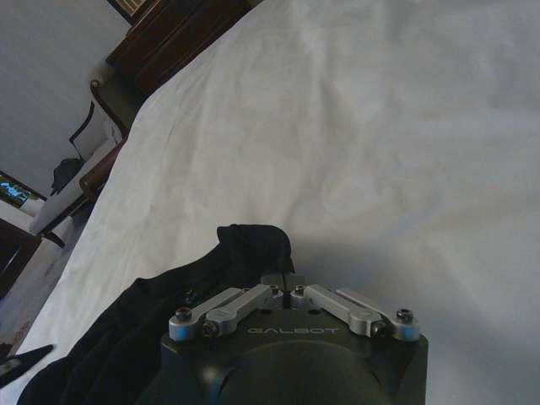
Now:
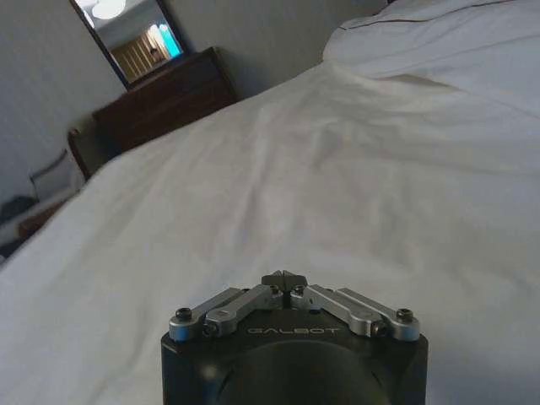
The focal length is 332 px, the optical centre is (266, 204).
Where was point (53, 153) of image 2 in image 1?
[82, 109]
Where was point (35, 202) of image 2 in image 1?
[83, 163]
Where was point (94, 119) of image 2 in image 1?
[110, 65]
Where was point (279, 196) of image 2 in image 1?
[356, 81]
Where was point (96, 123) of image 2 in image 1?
[113, 69]
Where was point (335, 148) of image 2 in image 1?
[408, 13]
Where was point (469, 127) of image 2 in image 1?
out of view
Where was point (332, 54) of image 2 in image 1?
out of view
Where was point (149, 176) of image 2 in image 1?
[194, 103]
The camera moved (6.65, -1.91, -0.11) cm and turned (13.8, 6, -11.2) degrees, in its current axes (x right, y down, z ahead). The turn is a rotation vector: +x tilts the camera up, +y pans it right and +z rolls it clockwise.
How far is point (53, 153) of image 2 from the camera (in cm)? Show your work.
In image 1: (82, 109)
Lens distortion: small
Without the rotation = (82, 109) rotated by (-13.8, -6, 11.2) degrees = (60, 151)
Disparity in x = 60 - 53 = 7 px, too small to triangulate
Depth by eye ≈ 325.6 cm
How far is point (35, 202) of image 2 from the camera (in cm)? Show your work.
In image 1: (83, 163)
Lens distortion: small
Without the rotation = (83, 163) rotated by (-13.8, -6, 11.2) degrees = (42, 203)
Disparity in x = 42 - 35 = 7 px, too small to triangulate
Depth by eye ≈ 332.6 cm
